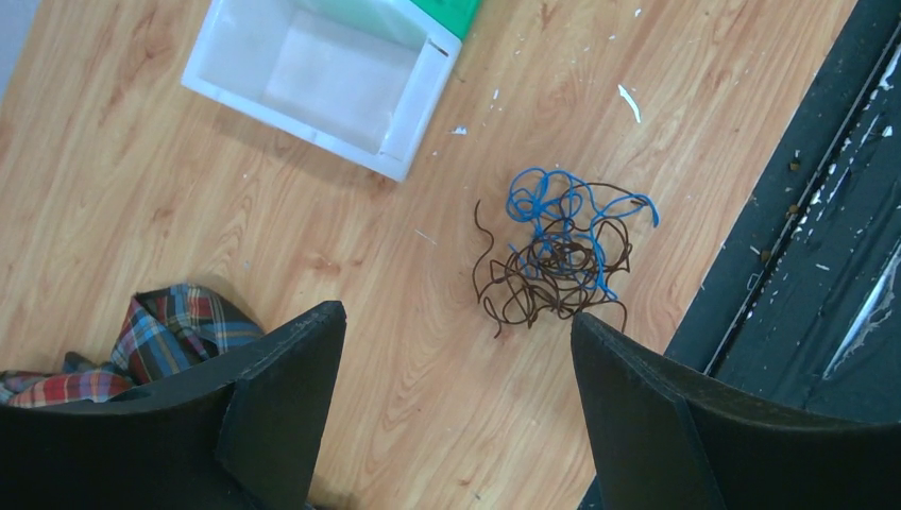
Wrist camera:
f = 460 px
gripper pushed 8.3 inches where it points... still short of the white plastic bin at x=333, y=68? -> Yes
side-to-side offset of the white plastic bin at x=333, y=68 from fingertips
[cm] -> 11.7 left
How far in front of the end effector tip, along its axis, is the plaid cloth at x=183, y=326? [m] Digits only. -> 0.129
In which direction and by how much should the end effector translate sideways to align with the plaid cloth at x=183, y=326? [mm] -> 247 left
